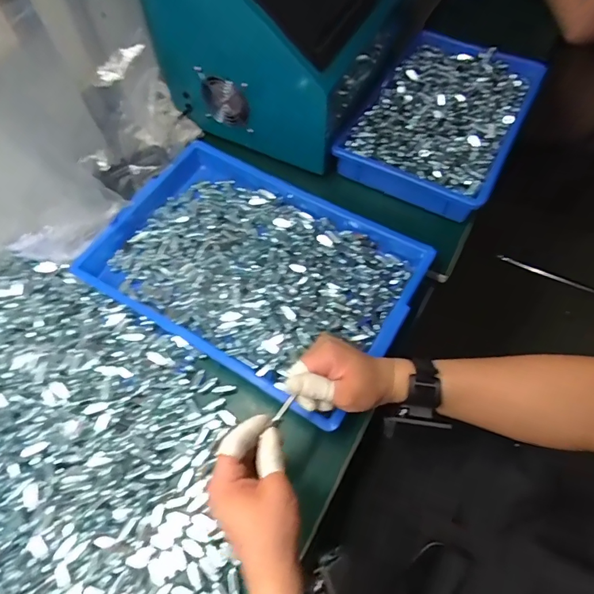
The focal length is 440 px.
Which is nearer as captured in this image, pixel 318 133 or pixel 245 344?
pixel 245 344

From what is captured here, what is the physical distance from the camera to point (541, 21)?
81.5 centimetres

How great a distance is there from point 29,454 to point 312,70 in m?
0.594

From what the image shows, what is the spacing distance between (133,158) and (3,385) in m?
0.390

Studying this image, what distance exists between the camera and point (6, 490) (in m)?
0.484

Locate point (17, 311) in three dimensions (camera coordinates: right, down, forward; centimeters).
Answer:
(-35.8, 1.9, 56.0)

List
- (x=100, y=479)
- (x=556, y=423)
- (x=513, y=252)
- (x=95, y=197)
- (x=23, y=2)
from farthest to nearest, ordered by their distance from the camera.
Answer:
(x=513, y=252)
(x=95, y=197)
(x=23, y=2)
(x=100, y=479)
(x=556, y=423)

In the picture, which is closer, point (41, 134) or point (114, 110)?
point (41, 134)

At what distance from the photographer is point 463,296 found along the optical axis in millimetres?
1383

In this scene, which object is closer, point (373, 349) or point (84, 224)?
point (373, 349)

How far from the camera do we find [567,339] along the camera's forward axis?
1.361m

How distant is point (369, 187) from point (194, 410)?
43.7cm

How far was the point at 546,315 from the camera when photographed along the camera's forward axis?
1383 millimetres

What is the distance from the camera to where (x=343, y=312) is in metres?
0.590

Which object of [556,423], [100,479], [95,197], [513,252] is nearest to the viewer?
[556,423]

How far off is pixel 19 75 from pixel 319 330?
511 millimetres

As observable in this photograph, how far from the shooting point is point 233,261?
0.626 m

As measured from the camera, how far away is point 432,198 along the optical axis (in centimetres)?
66.4

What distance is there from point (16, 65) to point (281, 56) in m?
0.341

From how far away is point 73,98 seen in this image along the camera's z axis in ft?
2.096

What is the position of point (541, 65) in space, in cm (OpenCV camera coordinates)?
(41.3, -39.0, 73.9)

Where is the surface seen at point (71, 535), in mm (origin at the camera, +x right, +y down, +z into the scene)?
(-239, 252, 462)

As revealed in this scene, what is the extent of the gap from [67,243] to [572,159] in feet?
3.833
